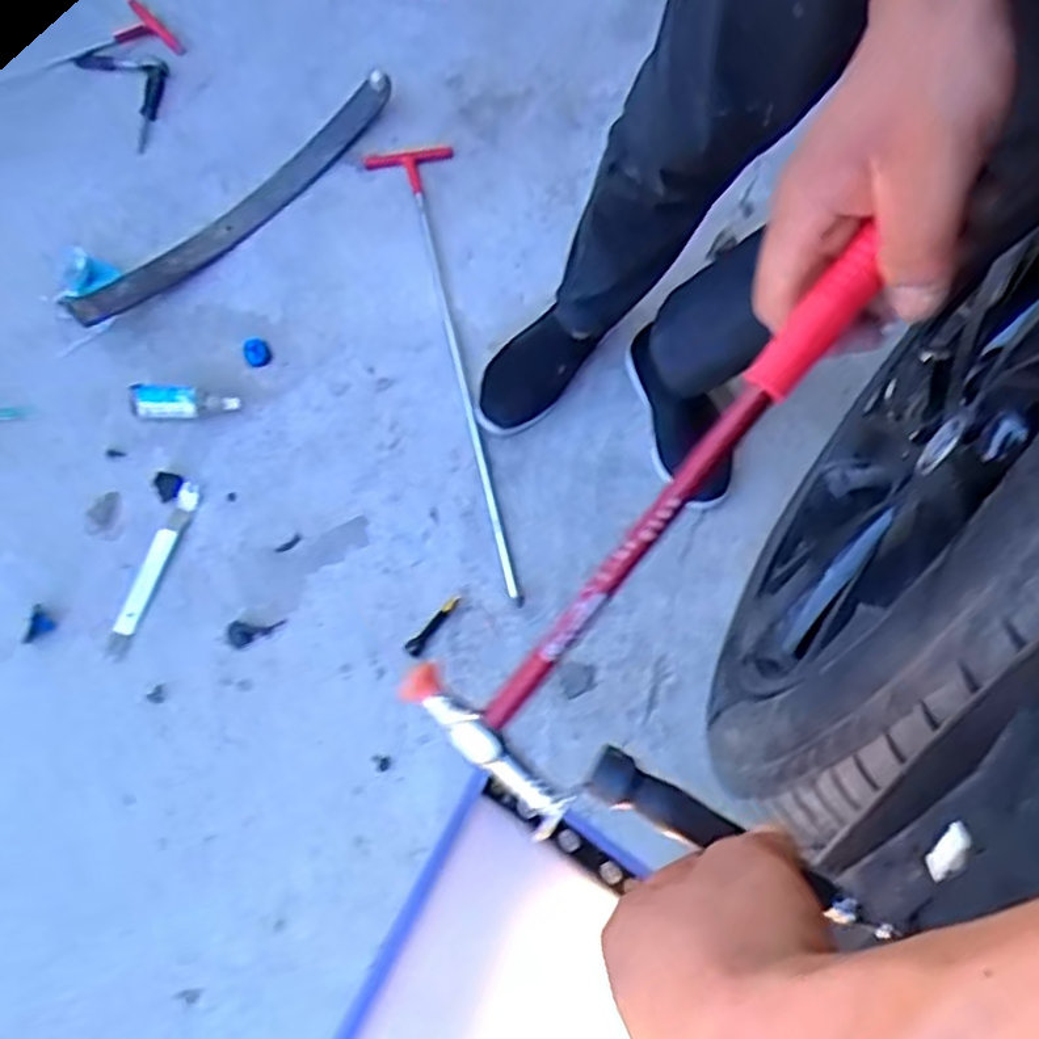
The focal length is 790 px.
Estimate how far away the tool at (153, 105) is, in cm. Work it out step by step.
Edges: (149, 61), (144, 153)
Real size across the view ≈ 14.5 cm
Size in pixels = √((149 - 144)² + (153 - 61)²) = 92 px
Distance from the camera = focal length · real size / size in pixels = 790 · 14.5 / 92 = 124.5 cm
